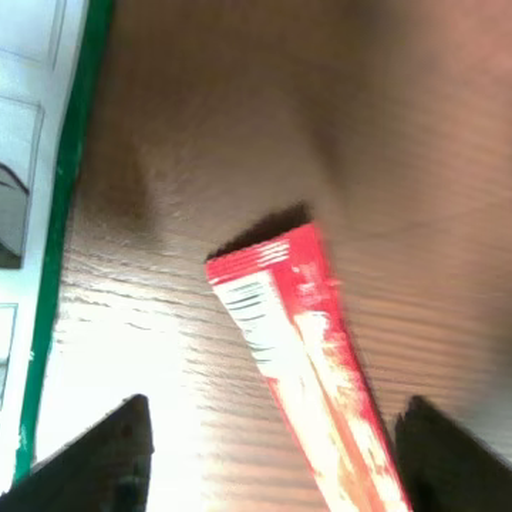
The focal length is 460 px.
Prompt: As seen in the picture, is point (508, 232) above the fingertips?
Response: Yes.

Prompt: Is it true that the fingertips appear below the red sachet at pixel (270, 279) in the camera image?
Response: Yes.

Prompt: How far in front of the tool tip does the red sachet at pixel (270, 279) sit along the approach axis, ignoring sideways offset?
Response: 4.9 centimeters.

